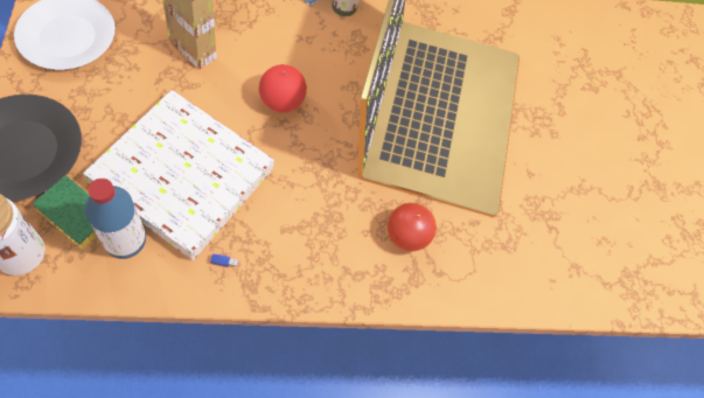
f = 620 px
From the lens, the box at x=188, y=8 is about 36 inches away.
Along the camera's viewing axis, pixel x=216, y=146 is 37 inches out.
Comparing the sponge at x=67, y=210 and pixel x=460, y=75, the more distant object is pixel x=460, y=75.
The distance from the camera to the plate at x=15, y=146 is 37 inches.
Seen from the camera, pixel x=206, y=105 lies at a depth of 40 inches.
The scene depth at pixel x=220, y=133 is 38 inches.
